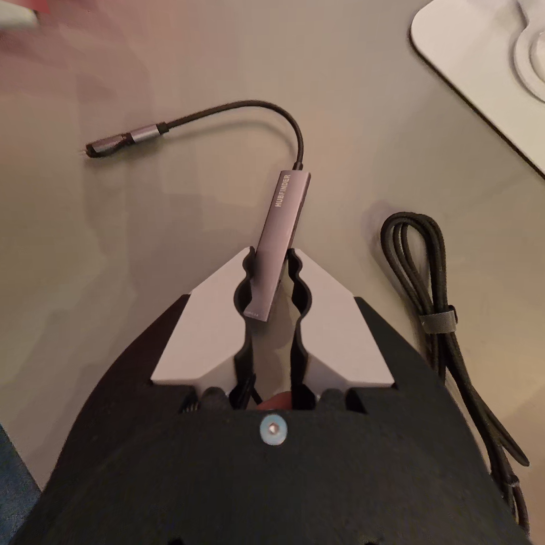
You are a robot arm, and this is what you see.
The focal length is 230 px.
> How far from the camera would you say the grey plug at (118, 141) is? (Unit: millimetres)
162mm
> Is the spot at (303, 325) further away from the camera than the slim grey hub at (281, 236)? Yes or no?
no
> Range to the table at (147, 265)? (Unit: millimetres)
161mm
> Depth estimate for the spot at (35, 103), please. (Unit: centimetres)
17.3cm
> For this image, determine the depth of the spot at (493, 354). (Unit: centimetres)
16.2cm
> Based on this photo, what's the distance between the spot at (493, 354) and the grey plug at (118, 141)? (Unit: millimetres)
306mm
